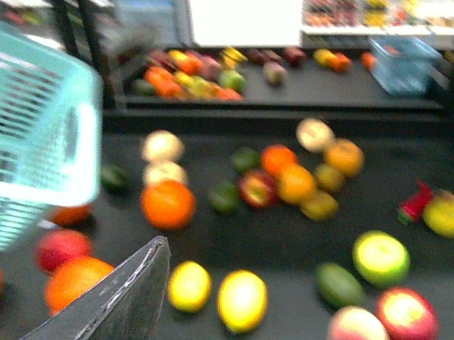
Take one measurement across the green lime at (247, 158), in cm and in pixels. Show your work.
Actual span ≈ 7.3 cm
Edges: (232, 165), (258, 153)
Apparent span = √((258 − 232)² + (165 − 153)²) = 29 px
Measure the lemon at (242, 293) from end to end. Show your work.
Actual span ≈ 9.5 cm
Edges: (242, 270), (242, 332)
Apparent span = 332 − 270 = 62 px
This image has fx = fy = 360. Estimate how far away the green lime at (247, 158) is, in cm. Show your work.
Depth = focal length × actual span / apparent span = 360 × 7.3 / 29 = 90.6 cm
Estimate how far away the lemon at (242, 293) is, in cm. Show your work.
Depth = focal length × actual span / apparent span = 360 × 9.5 / 62 = 55.2 cm
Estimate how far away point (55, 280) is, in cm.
52.1
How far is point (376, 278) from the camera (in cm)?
57.3
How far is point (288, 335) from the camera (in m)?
0.525
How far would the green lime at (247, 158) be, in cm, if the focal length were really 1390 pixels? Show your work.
Depth = focal length × actual span / apparent span = 1390 × 7.3 / 29 = 349.9 cm
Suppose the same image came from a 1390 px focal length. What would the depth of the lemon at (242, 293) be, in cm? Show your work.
Depth = focal length × actual span / apparent span = 1390 × 9.5 / 62 = 213.0 cm
